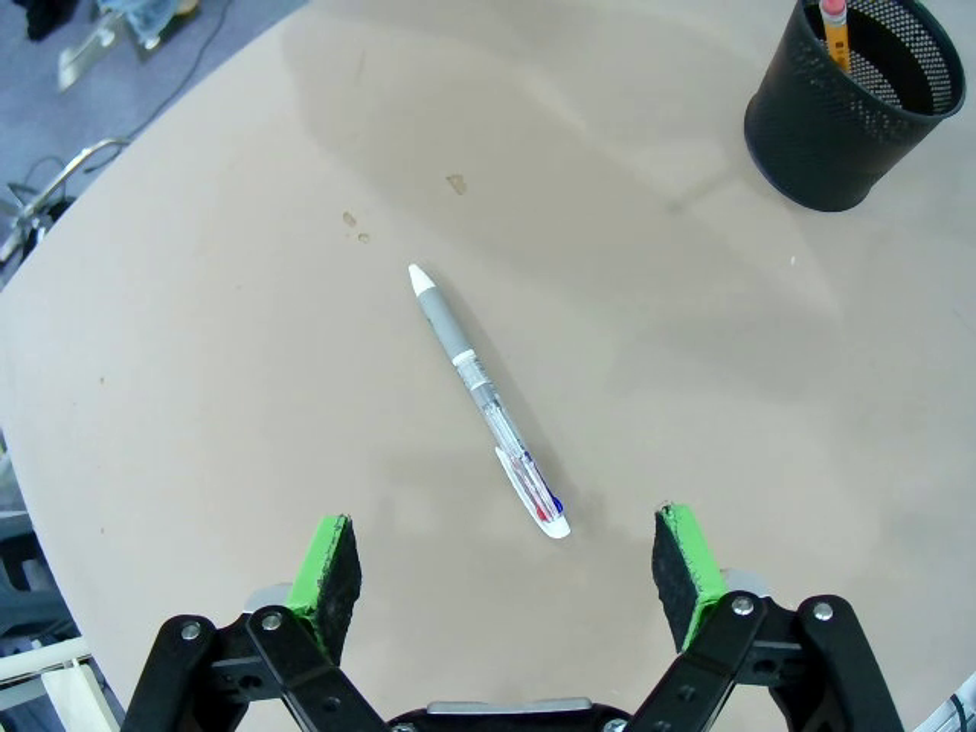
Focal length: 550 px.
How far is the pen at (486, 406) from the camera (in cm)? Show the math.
Actual size ~ 14.1 cm
Opposite edges: (408, 267), (560, 537)
Apparent size = sqrt((560 - 408)**2 + (537 - 267)**2) = 310 px
Depth = focal length * actual size / apparent size = 550 * 14.1 / 310 = 25.0 cm
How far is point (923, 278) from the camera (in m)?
0.225
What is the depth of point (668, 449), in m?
0.237
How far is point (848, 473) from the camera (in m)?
0.222
